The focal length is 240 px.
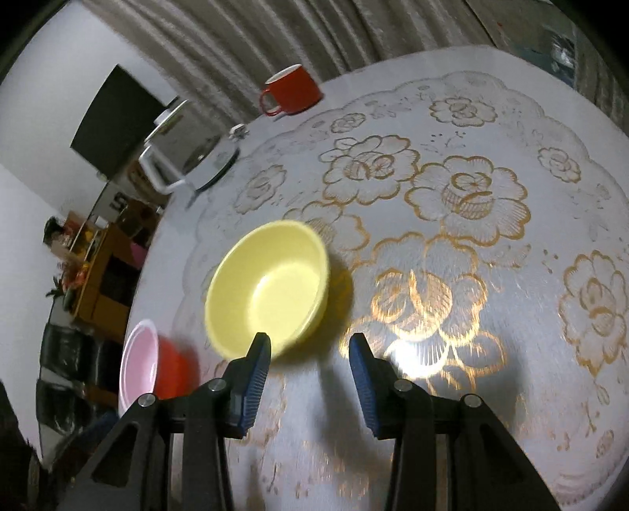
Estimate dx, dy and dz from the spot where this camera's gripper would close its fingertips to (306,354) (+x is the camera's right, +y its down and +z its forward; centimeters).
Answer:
(-0.4, 2.4, 4.8)

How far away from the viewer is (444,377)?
0.122m

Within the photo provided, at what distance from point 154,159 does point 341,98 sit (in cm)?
35.8

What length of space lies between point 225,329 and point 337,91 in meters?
0.463

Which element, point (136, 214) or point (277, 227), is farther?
point (136, 214)

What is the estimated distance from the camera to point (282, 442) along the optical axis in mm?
151

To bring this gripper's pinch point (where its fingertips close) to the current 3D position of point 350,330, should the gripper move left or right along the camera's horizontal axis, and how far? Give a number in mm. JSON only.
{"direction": "right", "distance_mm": 28}

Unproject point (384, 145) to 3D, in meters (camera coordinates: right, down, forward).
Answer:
(0.086, -0.147, 0.237)

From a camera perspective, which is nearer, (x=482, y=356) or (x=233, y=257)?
(x=482, y=356)

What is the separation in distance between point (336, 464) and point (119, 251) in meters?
2.967

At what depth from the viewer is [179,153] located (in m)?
0.372

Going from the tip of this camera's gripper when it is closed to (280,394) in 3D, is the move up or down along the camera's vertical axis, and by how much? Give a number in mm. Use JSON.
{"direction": "down", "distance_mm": 57}

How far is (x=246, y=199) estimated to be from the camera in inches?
12.73

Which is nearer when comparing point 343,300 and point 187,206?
point 343,300

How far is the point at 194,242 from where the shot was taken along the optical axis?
13.77 inches

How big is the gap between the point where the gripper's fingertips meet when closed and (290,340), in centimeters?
1.7

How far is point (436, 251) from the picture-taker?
160 mm

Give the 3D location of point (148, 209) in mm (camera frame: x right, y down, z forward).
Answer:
(-1618, -651, 1969)

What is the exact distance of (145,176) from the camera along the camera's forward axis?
1643 millimetres

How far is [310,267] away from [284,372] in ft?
0.289

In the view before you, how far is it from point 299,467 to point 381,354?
0.342 feet

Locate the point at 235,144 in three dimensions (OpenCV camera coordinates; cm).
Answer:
(-15.3, -27.2, 43.5)

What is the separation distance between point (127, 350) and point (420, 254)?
343 millimetres

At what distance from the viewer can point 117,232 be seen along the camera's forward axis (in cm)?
208.9

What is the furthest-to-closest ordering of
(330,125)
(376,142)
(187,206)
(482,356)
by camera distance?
(187,206)
(330,125)
(376,142)
(482,356)

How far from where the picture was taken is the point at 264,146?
15.25 inches

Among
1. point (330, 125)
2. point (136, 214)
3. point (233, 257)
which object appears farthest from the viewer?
point (136, 214)
